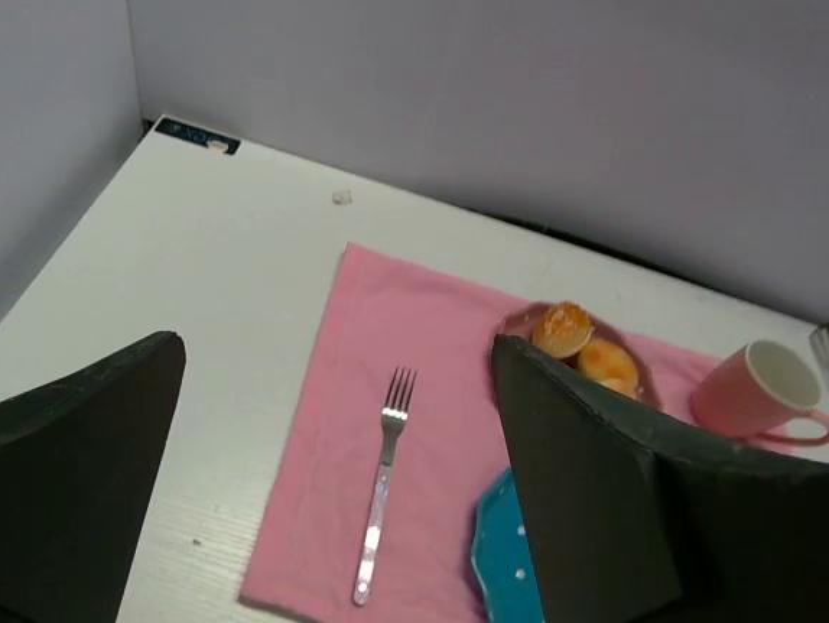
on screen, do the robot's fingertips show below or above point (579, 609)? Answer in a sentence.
In the image, the robot's fingertips are above point (579, 609).

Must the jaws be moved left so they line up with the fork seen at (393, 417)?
Nope

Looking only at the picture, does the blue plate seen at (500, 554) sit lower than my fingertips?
Yep.

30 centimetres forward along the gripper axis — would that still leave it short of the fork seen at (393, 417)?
Nope

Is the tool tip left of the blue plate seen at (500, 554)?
Yep

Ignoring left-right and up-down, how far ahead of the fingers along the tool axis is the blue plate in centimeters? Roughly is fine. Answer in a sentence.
The axial distance from the jaws to the blue plate is 5 centimetres.

